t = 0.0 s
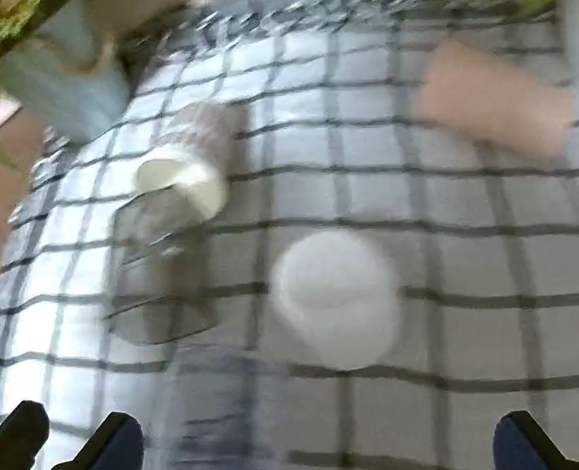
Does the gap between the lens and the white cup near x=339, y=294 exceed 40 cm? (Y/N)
N
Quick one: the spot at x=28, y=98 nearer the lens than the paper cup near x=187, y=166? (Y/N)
N
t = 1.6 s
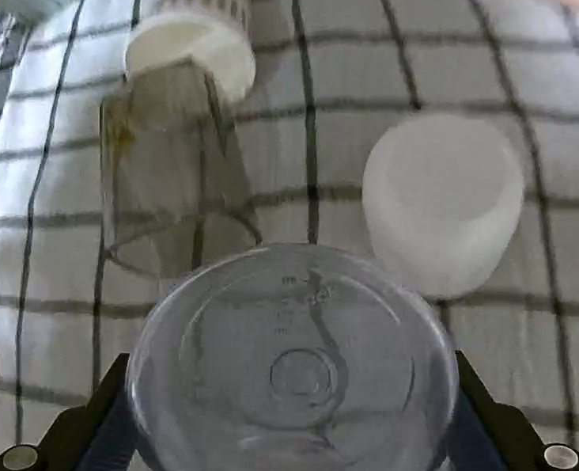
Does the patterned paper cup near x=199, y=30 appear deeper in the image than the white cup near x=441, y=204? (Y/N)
Y
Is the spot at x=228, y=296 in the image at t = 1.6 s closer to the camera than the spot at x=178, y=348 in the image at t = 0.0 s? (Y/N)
Y
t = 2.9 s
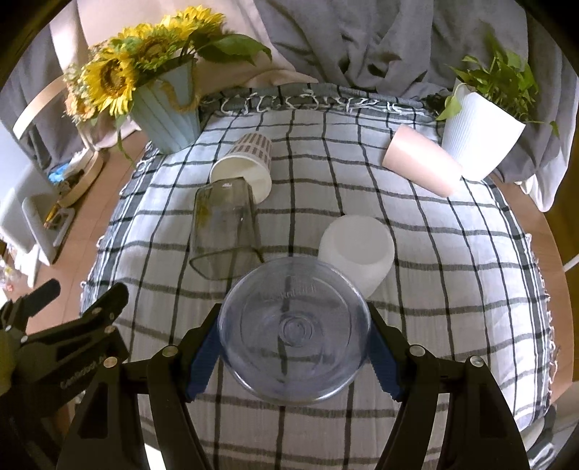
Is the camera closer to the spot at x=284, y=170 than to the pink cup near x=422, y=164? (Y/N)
N
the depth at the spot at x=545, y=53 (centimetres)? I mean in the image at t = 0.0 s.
34.6 cm
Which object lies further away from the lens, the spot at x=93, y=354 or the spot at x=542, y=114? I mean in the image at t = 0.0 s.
the spot at x=93, y=354
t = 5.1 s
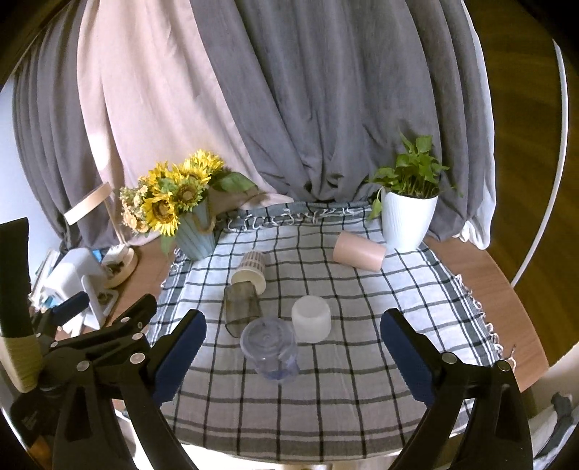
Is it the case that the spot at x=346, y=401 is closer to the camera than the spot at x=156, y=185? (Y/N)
Y
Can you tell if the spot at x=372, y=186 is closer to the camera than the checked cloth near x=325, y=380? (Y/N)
N
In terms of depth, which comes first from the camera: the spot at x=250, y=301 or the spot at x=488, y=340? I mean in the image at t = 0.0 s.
the spot at x=488, y=340
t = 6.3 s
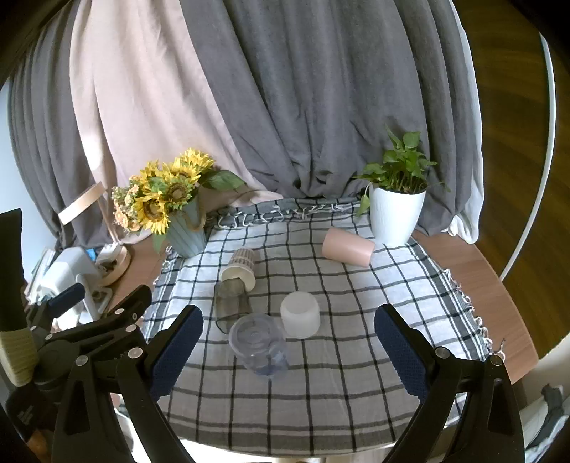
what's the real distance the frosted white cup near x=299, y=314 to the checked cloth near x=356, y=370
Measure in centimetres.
13.2 cm
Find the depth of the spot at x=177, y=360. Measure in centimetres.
7.9 cm
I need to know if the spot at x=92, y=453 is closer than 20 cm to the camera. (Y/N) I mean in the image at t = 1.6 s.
Y
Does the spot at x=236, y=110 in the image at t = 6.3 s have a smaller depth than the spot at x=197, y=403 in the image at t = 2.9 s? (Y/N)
N
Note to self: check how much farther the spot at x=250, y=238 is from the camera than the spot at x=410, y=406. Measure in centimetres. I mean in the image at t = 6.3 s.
37.9 cm
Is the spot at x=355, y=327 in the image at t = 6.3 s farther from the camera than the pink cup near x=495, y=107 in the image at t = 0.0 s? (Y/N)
Y
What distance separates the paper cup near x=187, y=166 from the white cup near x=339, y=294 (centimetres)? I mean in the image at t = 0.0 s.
14.7 cm
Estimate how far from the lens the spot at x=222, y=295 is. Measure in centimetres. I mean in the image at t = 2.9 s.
21.4 cm
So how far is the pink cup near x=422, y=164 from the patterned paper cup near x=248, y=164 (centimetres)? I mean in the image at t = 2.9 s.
21.3 cm
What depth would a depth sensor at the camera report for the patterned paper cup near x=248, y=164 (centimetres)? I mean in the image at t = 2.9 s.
21.8 cm
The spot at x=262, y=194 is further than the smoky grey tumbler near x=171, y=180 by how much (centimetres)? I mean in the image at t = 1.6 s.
4.7 cm
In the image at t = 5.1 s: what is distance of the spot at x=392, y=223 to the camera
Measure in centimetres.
47.2 cm
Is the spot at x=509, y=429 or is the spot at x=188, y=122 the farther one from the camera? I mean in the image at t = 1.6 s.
the spot at x=188, y=122
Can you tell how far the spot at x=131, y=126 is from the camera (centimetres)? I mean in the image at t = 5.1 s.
42.2 cm
